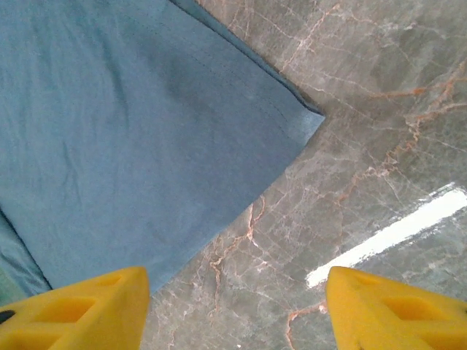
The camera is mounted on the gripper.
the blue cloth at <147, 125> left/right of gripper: left
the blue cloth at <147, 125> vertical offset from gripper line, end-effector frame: up by 0.6 inches
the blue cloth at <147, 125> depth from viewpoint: 7.8 inches
